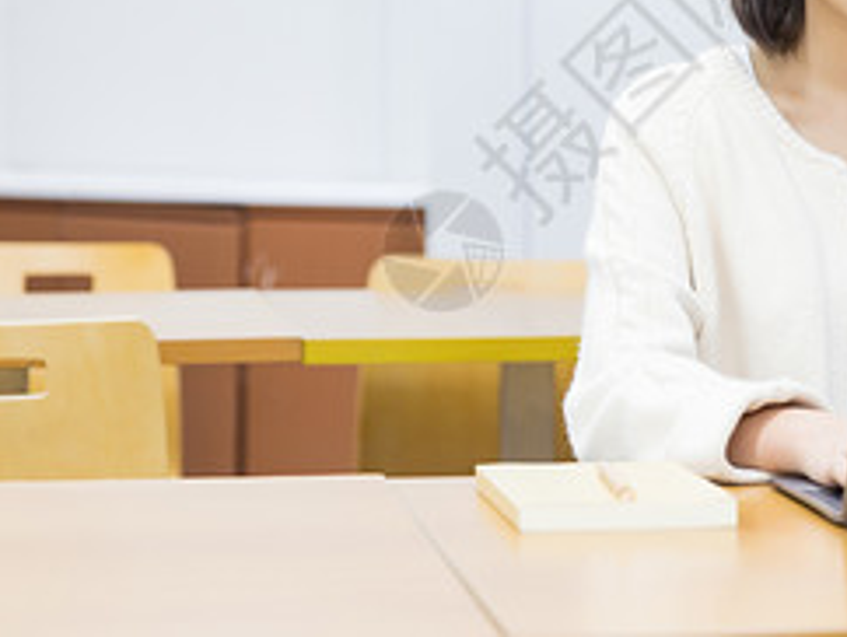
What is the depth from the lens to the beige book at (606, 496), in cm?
244.0
